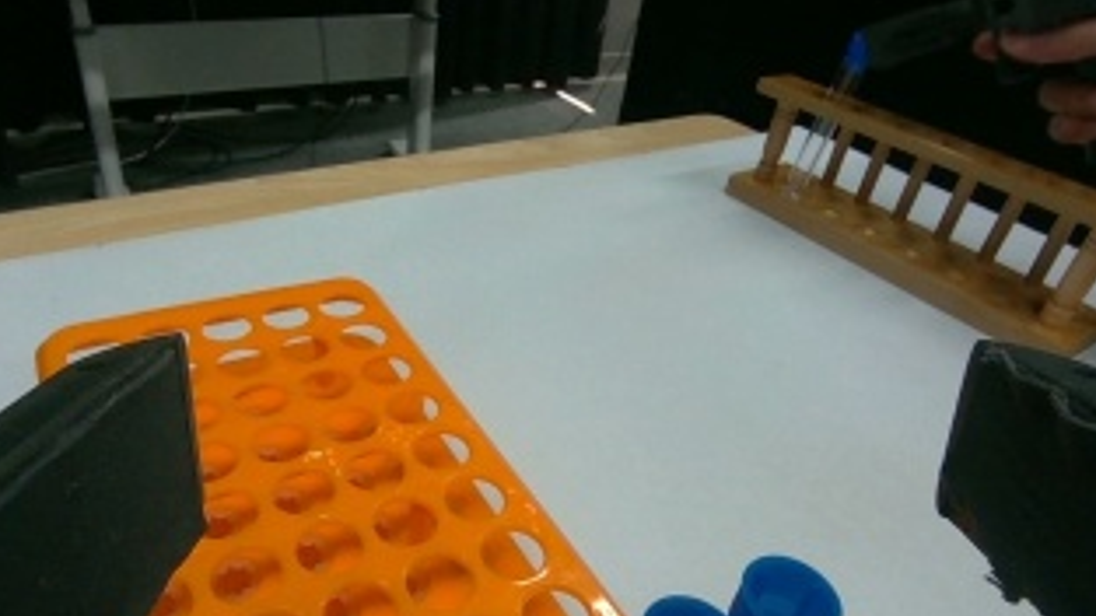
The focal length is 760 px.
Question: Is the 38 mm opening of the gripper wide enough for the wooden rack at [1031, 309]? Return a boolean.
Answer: False

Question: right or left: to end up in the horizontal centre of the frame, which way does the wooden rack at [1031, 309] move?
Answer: Left

